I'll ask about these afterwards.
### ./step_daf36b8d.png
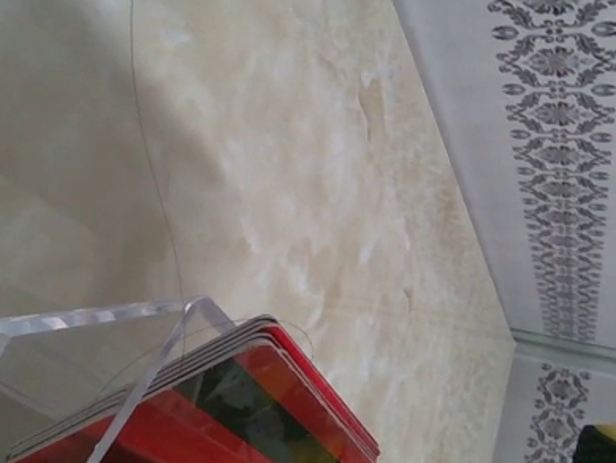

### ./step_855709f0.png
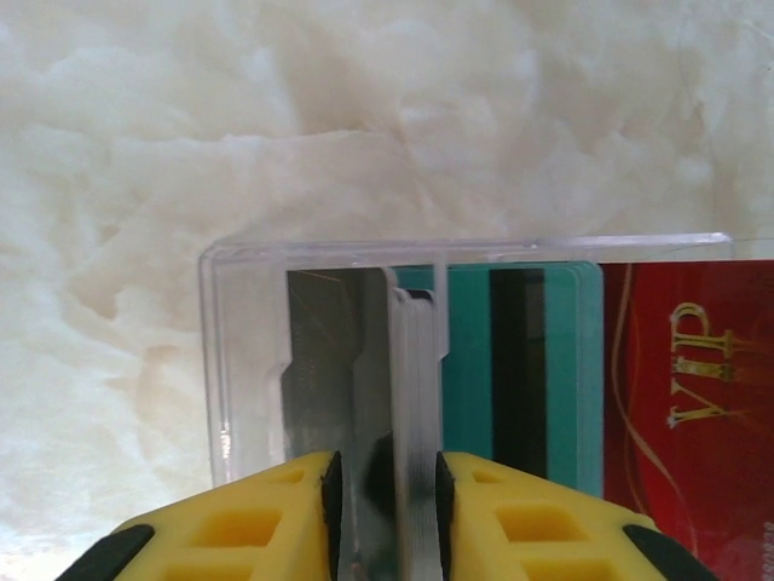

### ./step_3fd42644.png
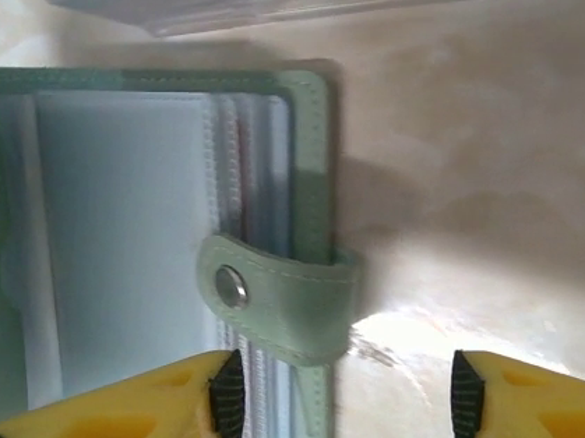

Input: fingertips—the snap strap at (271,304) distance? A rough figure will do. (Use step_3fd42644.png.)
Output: approx. 27 millimetres
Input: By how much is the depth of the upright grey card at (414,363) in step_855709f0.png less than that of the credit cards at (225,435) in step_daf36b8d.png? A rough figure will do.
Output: 28 millimetres
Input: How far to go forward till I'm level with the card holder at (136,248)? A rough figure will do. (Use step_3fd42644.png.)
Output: approx. 43 millimetres
